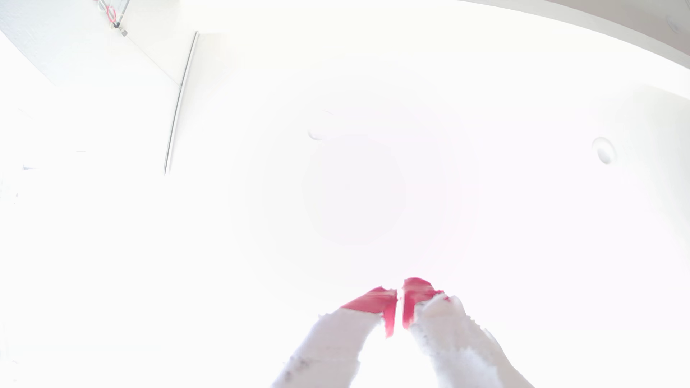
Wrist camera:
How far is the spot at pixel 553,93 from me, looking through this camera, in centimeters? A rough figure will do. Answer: 40 centimeters.
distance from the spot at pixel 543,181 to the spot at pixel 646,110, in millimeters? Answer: 179 millimeters.
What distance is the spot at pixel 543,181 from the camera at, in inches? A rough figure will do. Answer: 16 inches.
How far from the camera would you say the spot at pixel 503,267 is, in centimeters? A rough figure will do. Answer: 39 centimeters.
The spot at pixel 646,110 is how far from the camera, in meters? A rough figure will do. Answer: 0.40 meters.
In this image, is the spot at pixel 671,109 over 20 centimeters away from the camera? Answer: Yes.
